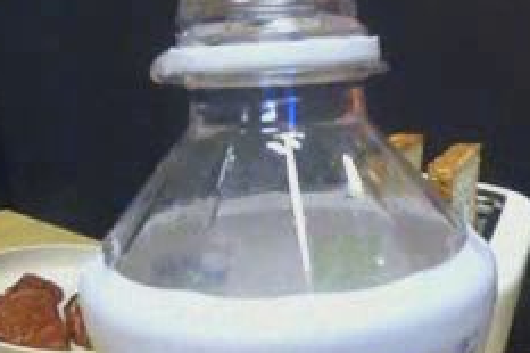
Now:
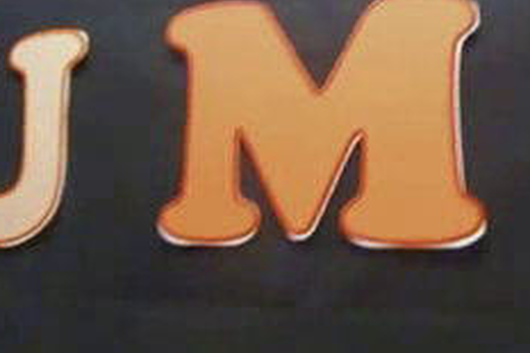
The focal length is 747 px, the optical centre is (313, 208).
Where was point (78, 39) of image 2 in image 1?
out of view
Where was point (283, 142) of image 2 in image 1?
out of view
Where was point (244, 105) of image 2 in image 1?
out of view
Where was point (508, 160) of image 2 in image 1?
out of view
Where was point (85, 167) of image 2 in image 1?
out of view
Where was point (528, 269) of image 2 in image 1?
out of view
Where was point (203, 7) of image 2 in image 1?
out of view
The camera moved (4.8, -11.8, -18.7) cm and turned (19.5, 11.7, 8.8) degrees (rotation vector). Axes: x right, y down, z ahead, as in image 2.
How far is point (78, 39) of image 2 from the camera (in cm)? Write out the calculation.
Same point in image 1: out of view, so can't triangulate
Depth by eye ≈ 85.2 cm
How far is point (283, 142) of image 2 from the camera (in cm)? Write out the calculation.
Same point in image 1: out of view, so can't triangulate
Depth by eye ≈ 75.1 cm
